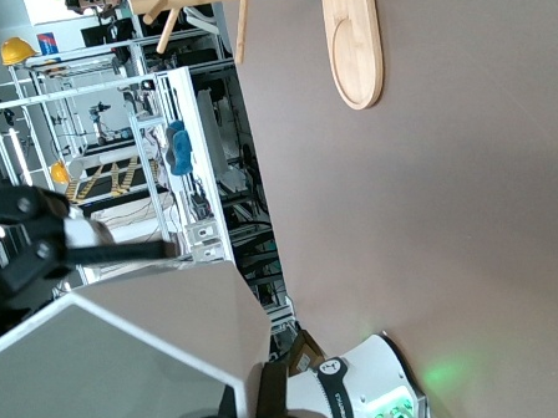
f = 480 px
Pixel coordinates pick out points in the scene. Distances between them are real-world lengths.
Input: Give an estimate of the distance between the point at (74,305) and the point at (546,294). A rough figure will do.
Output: The estimated distance from the point at (546,294) to the point at (74,305) is 46 cm.
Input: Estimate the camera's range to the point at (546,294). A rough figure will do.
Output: The distance between the lens and the point at (546,294) is 47 cm.
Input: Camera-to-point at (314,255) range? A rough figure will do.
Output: The image puts the point at (314,255) at a depth of 117 cm.
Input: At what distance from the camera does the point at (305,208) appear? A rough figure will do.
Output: In this image, the depth of the point at (305,208) is roughly 112 cm.
